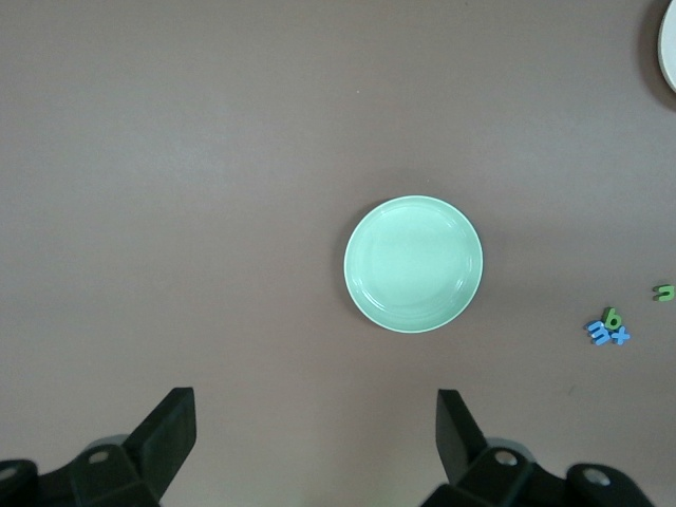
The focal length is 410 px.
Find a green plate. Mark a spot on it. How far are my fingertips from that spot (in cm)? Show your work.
Where the fingertips would meet: pixel (315, 412), depth ≈ 16.4 cm
Green plate: pixel (414, 259), depth ≈ 60.6 cm
Ahead = object depth − fingertip depth = 60.6 − 16.4 = 44.2 cm
Right of the fingertips ≈ 11.8 cm
Down from the fingertips ≈ -6.0 cm
Straight-line distance = √(ahead² + right² + down²) = √(44.2² + 11.8² + (-6.0)²) = 46.1 cm
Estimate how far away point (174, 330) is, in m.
0.62
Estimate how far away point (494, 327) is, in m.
0.63
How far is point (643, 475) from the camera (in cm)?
68.1
